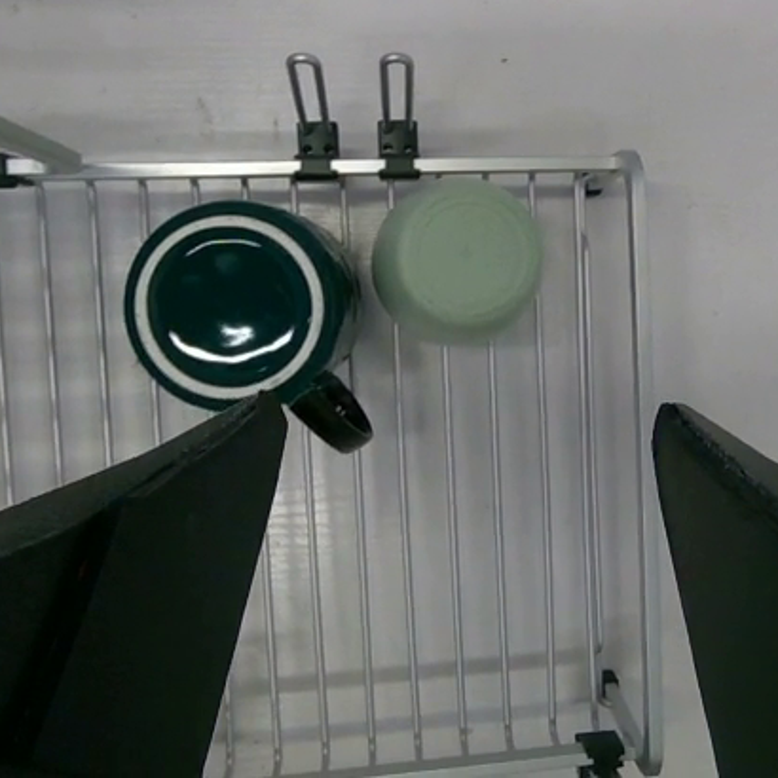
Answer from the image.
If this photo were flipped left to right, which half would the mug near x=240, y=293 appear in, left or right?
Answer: right
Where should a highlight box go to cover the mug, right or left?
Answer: left
